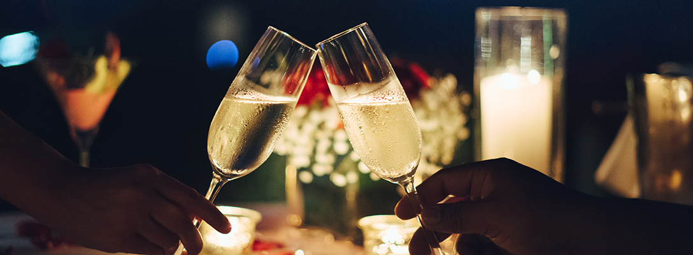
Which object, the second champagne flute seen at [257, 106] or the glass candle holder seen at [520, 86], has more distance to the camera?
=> Of the two, the second champagne flute seen at [257, 106] and the glass candle holder seen at [520, 86], the farther is the glass candle holder.
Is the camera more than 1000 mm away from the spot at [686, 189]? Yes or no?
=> no
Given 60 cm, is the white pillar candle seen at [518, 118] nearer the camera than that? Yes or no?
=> no
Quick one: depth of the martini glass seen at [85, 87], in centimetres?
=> From the viewpoint of this photo, the martini glass seen at [85, 87] is 78.0 cm away.
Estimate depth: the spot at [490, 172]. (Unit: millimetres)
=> The spot at [490, 172] sits 491 mm from the camera.
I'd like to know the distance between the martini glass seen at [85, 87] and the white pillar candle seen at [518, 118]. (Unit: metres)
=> Measured point to point, the martini glass seen at [85, 87] and the white pillar candle seen at [518, 118] are 0.522 m apart.
